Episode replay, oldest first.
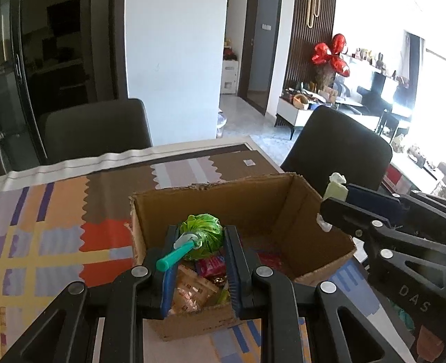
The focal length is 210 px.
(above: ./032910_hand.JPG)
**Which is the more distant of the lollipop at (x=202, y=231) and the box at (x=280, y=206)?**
Depth comparison of the lollipop at (x=202, y=231) and the box at (x=280, y=206): the farther is the box.

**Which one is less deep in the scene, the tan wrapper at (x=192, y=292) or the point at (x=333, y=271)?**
Between the tan wrapper at (x=192, y=292) and the point at (x=333, y=271), the one closer to the camera is the point at (x=333, y=271).

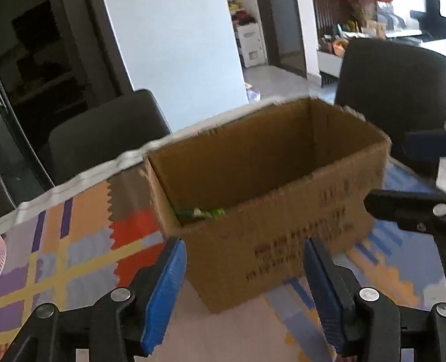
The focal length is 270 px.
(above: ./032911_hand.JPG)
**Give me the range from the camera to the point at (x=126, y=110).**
Looking through the camera, the point at (x=126, y=110) is about 29.8 in away.

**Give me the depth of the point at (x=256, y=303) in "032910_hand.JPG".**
The image puts the point at (x=256, y=303) in "032910_hand.JPG" at a depth of 2.6 in.

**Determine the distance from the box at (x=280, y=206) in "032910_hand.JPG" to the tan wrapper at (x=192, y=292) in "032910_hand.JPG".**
Measured in 3D, the distance from the box at (x=280, y=206) in "032910_hand.JPG" to the tan wrapper at (x=192, y=292) in "032910_hand.JPG" is 7.6 in.

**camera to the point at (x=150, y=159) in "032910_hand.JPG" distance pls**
The point at (x=150, y=159) in "032910_hand.JPG" sits 21.9 in from the camera.

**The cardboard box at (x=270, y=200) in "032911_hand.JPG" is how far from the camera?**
The depth of the cardboard box at (x=270, y=200) in "032911_hand.JPG" is 8.5 in.

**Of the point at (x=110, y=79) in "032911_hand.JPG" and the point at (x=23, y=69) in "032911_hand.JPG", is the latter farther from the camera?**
yes

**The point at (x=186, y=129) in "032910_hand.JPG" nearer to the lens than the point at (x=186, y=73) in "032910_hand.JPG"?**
no

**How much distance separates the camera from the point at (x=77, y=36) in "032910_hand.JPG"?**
The point at (x=77, y=36) in "032910_hand.JPG" is at a depth of 81.7 in.

